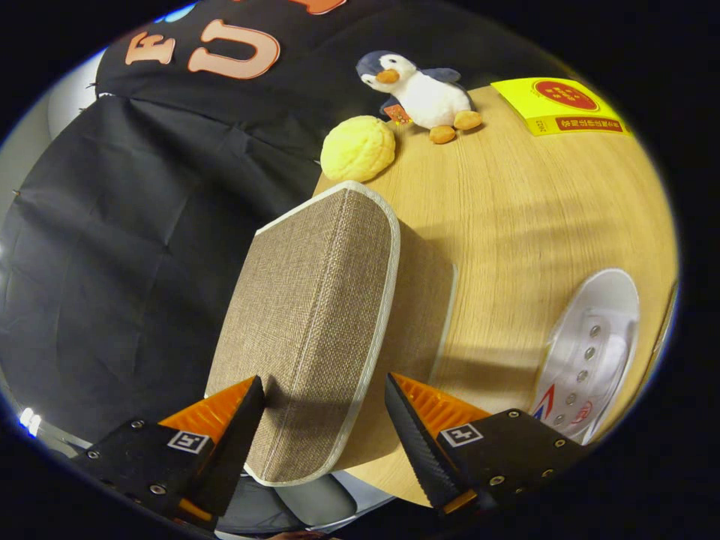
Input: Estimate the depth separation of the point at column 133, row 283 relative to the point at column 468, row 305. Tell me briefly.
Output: 12.5 inches, approximately.
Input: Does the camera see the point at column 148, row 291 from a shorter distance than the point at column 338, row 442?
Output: Nope.
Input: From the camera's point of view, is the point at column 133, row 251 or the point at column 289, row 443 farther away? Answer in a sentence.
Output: The point at column 133, row 251 sits farther back.
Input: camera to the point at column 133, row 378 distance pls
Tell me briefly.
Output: Close to 20.5 inches.
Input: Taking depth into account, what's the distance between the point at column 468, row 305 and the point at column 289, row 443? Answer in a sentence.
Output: My estimate is 9.2 inches.
